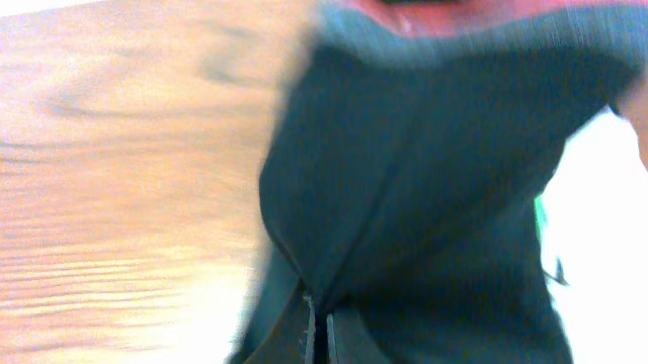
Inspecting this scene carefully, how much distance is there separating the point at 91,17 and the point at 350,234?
294mm

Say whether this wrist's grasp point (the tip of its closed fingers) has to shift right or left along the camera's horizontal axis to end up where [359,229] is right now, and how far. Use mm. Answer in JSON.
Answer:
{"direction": "right", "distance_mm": 26}

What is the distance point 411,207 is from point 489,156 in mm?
60

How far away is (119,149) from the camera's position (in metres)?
0.27

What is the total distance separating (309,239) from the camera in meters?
0.22

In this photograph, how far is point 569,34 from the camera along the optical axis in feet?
0.70

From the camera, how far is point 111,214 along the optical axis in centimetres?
25.9

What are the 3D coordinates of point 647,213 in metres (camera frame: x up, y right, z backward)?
(-0.020, 0.198, -0.197)

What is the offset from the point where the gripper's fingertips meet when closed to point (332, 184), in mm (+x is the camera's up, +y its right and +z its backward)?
(32, 8, -133)

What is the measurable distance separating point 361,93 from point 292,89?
0.06 meters

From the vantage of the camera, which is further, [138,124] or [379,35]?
[138,124]

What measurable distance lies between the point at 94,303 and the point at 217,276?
0.10 meters

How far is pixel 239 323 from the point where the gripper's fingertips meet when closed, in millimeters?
168

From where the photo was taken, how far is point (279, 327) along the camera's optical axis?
0.210 ft

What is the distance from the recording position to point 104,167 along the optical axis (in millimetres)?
265

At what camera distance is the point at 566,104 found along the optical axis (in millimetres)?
209

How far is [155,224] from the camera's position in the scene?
0.25m

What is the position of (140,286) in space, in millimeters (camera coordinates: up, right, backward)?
(-81, -137, -248)

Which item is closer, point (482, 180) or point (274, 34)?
point (482, 180)

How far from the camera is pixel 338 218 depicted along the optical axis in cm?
22.1

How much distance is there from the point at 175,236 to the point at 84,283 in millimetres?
81

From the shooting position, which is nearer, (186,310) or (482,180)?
(482,180)

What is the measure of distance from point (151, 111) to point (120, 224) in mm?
94

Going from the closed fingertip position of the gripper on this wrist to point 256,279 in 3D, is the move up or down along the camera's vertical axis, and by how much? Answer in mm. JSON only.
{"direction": "down", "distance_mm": 38}

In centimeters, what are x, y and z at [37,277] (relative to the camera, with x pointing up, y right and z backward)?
(-7.7, -22.4, -25.7)
